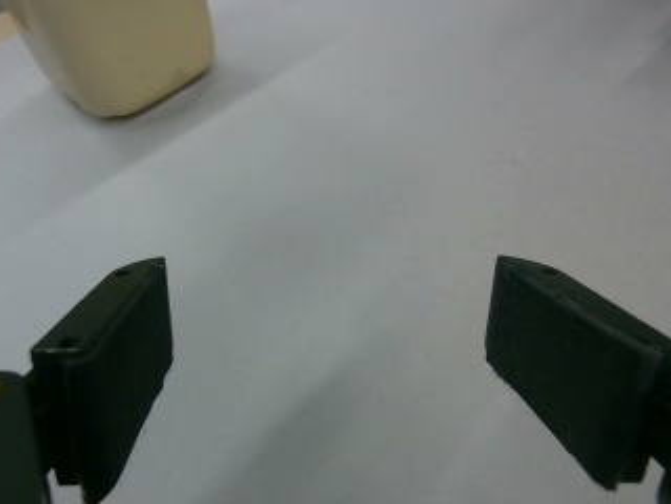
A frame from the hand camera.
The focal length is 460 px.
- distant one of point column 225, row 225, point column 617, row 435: Point column 225, row 225.
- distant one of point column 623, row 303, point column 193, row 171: Point column 193, row 171.
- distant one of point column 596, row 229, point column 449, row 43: Point column 449, row 43.
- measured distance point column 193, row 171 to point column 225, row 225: 3.9 centimeters.
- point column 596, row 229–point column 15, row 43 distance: 36.3 centimeters.
